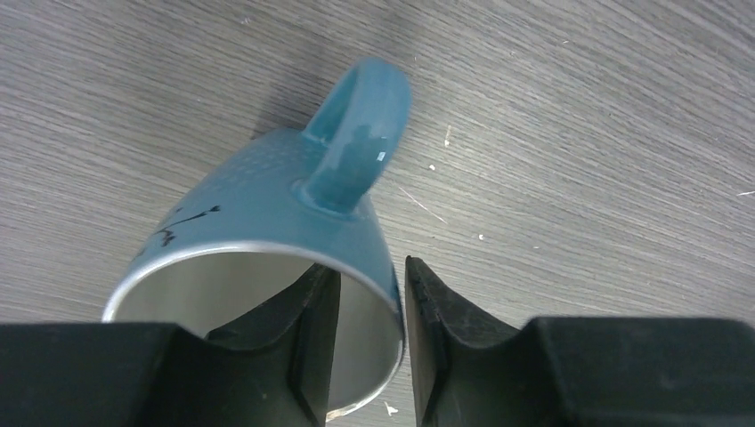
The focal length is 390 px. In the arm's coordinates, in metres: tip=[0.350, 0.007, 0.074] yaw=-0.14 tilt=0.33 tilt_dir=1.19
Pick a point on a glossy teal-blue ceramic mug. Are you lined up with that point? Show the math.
Glossy teal-blue ceramic mug: pixel (276, 215)
Spot straight below the gripper: (370, 261)
Error right in the picture ≈ -0.025 m
Error up in the picture ≈ 0.044 m
Picture right, in the arm's axes = (cos(yaw), sin(yaw)) = (cos(-0.14), sin(-0.14)) = (0.990, -0.140)
Picture up, in the arm's axes = (-sin(yaw), cos(yaw)) = (0.140, 0.990)
Move = error right × picture right + error up × picture up = -0.025 × (0.990, -0.140) + 0.044 × (0.140, 0.990) = (-0.019, 0.047) m
New position = tip + move = (0.350, 0.007) + (-0.019, 0.047) = (0.331, 0.054) m
Length of the move = √((-0.019)² + 0.047²) = 0.051 m
Lined up (within 0.02 m)? 0.051 ≥ 0.02, so no
